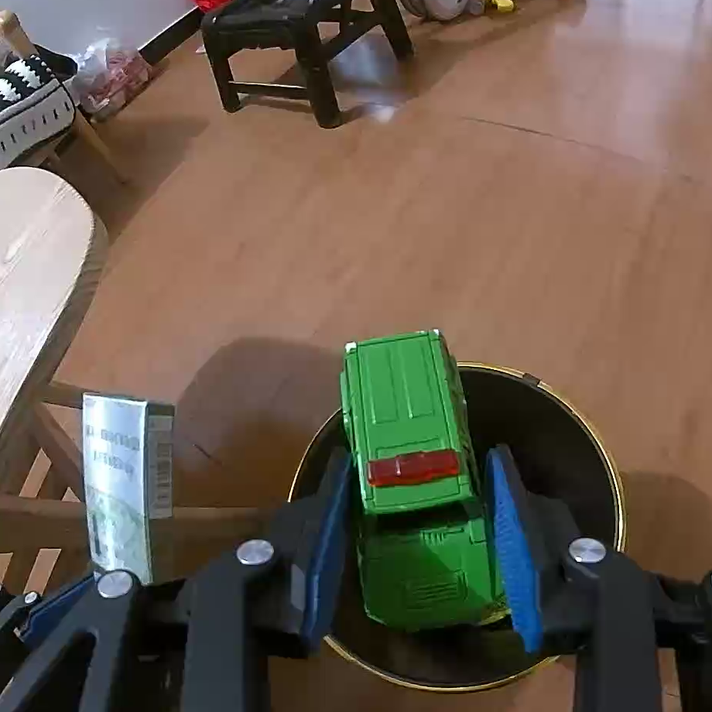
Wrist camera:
Q1. After a horizontal flip of the image, would the green toy car sit on the left side of the pack?
A1. Yes.

Q2. In a horizontally flipped copy of this photo, is the green toy car to the left or right of the pack?
A2. Left.

